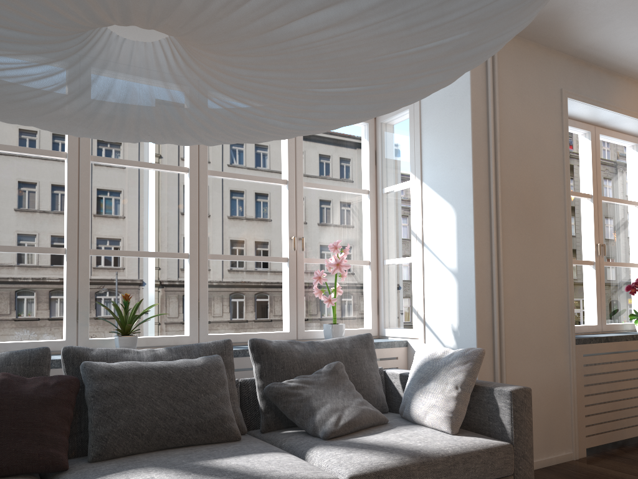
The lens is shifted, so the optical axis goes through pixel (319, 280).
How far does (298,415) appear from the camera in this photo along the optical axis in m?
2.67

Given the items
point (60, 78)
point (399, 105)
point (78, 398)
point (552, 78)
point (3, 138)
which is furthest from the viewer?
point (3, 138)

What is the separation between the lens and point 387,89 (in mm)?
1055

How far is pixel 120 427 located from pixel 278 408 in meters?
0.77

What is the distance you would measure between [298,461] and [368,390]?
963 millimetres

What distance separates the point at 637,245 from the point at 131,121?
14540 mm

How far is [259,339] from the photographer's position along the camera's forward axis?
298cm

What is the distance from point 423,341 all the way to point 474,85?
1.65m

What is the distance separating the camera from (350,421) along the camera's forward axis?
262cm

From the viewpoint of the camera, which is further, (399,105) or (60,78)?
(399,105)

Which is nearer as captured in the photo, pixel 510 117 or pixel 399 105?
pixel 399 105

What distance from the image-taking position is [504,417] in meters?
2.63

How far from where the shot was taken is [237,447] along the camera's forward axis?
7.90 ft

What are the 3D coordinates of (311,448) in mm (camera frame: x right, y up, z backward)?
(-34, -739, -2431)

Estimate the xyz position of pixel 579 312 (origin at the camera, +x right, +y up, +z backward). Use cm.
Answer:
(2175, -265, -4595)

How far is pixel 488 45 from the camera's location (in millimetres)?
988

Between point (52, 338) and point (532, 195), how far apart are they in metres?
55.6

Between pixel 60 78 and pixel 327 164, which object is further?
pixel 327 164

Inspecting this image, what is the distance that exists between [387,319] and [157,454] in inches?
595

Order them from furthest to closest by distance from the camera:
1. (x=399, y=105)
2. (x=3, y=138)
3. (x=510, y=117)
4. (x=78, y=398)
(x=3, y=138) → (x=510, y=117) → (x=78, y=398) → (x=399, y=105)

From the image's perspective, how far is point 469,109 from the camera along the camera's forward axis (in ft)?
11.1

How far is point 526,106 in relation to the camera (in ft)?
11.9

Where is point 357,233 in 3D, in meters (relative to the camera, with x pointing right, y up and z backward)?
(3.71, 4.59, -53.39)
